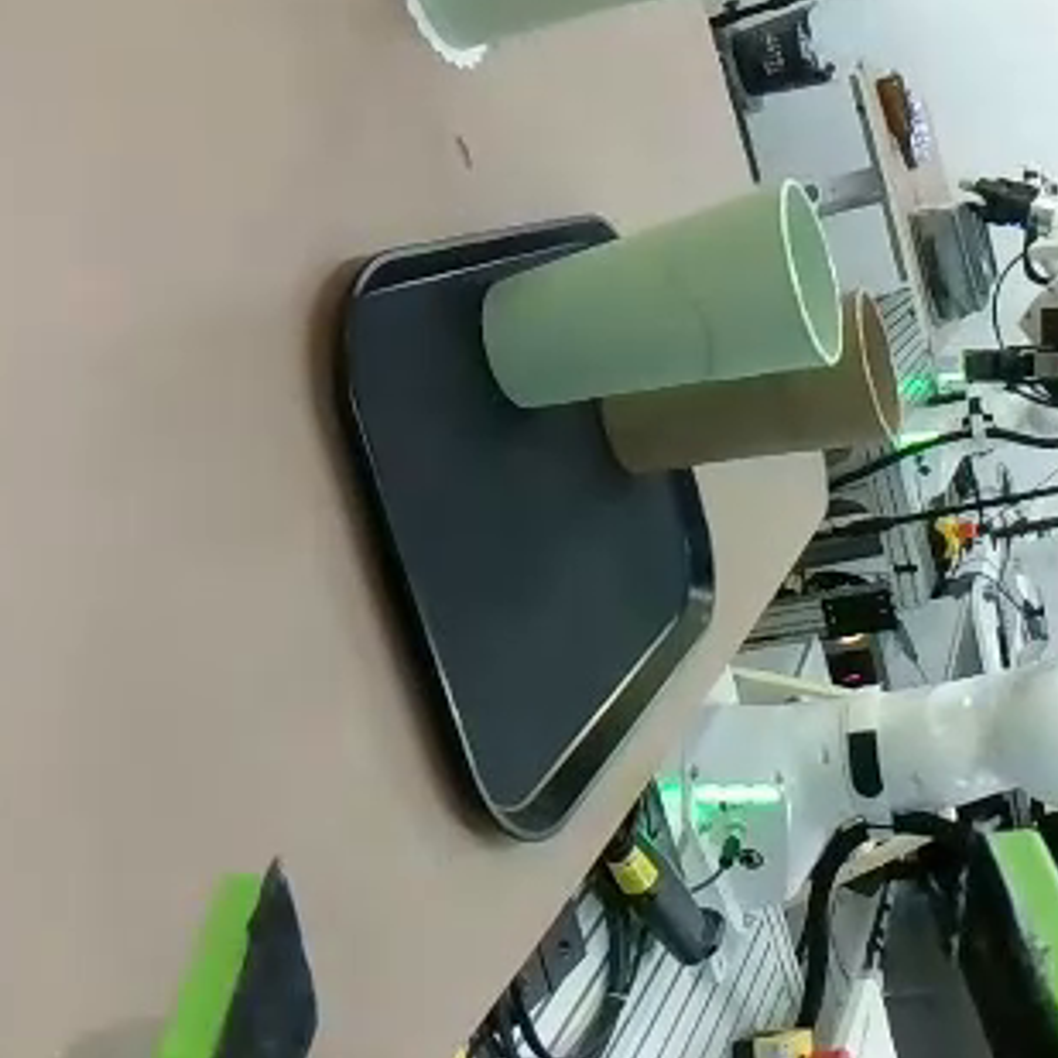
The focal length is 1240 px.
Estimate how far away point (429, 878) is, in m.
0.47
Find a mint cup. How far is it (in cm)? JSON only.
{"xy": [720, 296], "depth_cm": 53.5}
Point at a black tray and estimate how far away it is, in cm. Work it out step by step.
Position in the image: (552, 573)
Opposite edges: (448, 244), (613, 752)
Size in the image = sqrt((613 - 448)^2 + (752 - 244)^2) = 534 px
Physical size: about 26.3 cm
Distance = focal length * physical size / size in the image = 1240 * 26.3 / 534 = 61.1 cm
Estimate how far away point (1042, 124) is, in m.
3.31
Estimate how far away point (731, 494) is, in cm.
89.7
